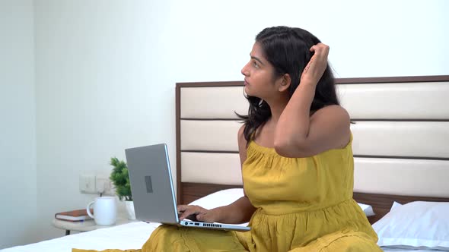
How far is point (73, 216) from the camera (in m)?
3.094
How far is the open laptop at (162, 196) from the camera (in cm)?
148.6
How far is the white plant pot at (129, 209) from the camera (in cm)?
305.9
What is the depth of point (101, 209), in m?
2.969
